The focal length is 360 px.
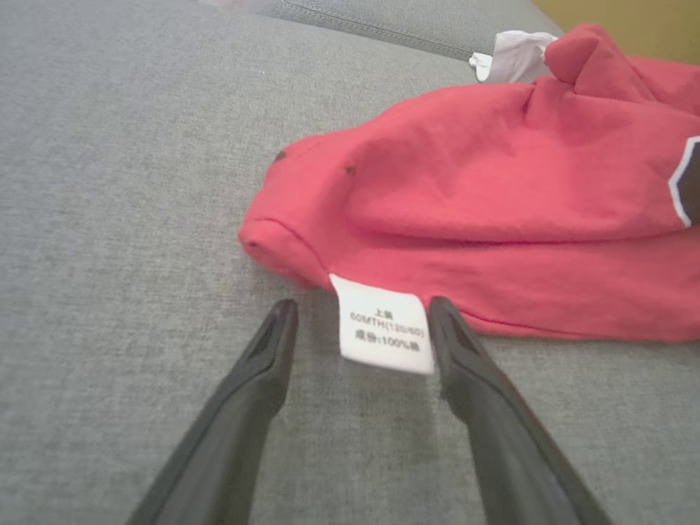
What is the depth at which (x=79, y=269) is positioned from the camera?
0.107 m

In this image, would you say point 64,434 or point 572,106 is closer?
point 64,434

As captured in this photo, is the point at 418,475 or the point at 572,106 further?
the point at 572,106

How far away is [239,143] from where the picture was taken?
15.6 centimetres

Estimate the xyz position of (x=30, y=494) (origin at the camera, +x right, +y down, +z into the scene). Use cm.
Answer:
(-7.1, 5.1, 7.5)

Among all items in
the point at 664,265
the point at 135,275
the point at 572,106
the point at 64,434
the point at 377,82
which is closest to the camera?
the point at 64,434

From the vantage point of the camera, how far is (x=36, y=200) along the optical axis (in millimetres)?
119

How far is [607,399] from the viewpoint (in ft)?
0.381

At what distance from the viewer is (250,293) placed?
113 mm

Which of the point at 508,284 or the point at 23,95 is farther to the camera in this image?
the point at 23,95

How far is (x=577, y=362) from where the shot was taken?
12.2 centimetres

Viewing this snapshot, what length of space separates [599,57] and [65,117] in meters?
0.240

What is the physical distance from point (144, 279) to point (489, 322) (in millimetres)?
112

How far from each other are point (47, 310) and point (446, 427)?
0.118m

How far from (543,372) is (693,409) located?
0.064m

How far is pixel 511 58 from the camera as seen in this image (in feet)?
0.790

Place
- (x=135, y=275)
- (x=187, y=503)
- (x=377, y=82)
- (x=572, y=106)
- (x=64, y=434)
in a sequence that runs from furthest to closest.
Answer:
(x=377, y=82) > (x=572, y=106) > (x=135, y=275) > (x=64, y=434) > (x=187, y=503)

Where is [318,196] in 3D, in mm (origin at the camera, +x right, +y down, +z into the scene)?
(-9, -19, 107)

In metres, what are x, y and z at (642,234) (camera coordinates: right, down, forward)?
(0.111, -0.011, 0.129)

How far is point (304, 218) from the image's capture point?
0.102 m

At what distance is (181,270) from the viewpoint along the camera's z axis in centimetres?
11.3

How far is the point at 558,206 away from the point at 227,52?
0.650 feet

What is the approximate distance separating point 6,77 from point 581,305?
0.260 meters
